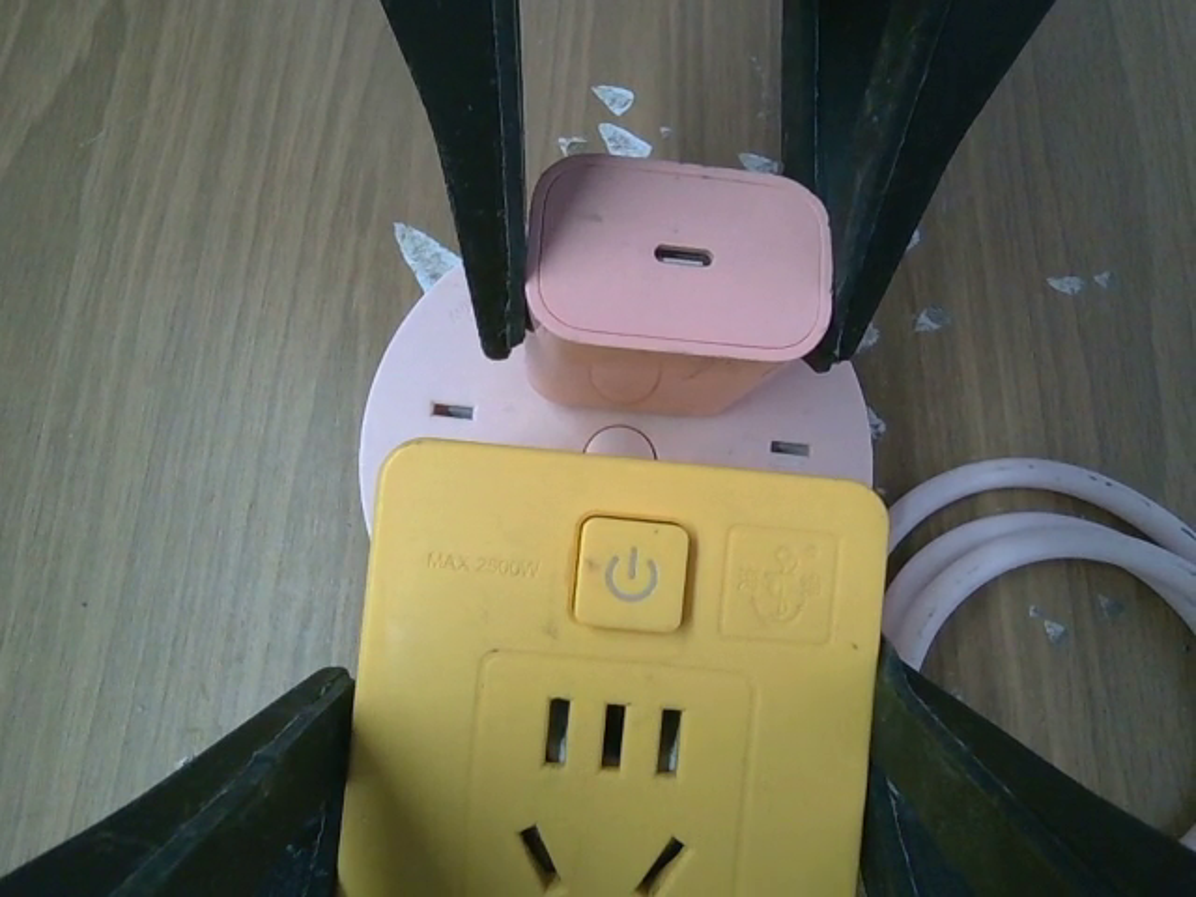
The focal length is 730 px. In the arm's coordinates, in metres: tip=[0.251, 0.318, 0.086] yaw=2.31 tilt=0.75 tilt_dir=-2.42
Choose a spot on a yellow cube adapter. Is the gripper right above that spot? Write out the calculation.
Yellow cube adapter: at (617, 673)
Going straight down, the gripper lands at: (604, 702)
Error right in the picture: about 0.001 m
Error up in the picture: about 0.004 m
Picture right, in the arm's axes = (cos(yaw), sin(yaw)) = (cos(2.31), sin(2.31)) = (-0.674, 0.739)
Picture up, in the arm's axes = (-sin(yaw), cos(yaw)) = (-0.739, -0.674)
Move = error right * picture right + error up * picture up = 0.001 * (-0.674, 0.739) + 0.004 * (-0.739, -0.674) = (-0.004, -0.002) m
Goal = tip + move = (0.251, 0.318) + (-0.004, -0.002) = (0.247, 0.316) m
Length of the move = sqrt((-0.004)^2 + (-0.002)^2) = 0.004 m
Lined up (within 0.02 m)? 0.004 < 0.02, so yes
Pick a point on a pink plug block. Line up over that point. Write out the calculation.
Pink plug block: at (679, 279)
Going straight down, the gripper lands at: (604, 702)
Error right in the picture: about 0.010 m
Error up in the picture: about 0.054 m
Picture right, in the arm's axes = (cos(yaw), sin(yaw)) = (cos(2.31), sin(2.31)) = (-0.674, 0.739)
Picture up, in the arm's axes = (-sin(yaw), cos(yaw)) = (-0.739, -0.674)
Move = error right * picture right + error up * picture up = 0.010 * (-0.674, 0.739) + 0.054 * (-0.739, -0.674) = (-0.047, -0.029) m
Goal = tip + move = (0.251, 0.318) + (-0.047, -0.029) = (0.204, 0.289) m
Length of the move = sqrt((-0.047)^2 + (-0.029)^2) = 0.055 m
Lined up to begin with (within 0.02 m)? 0.055 >= 0.02, so no
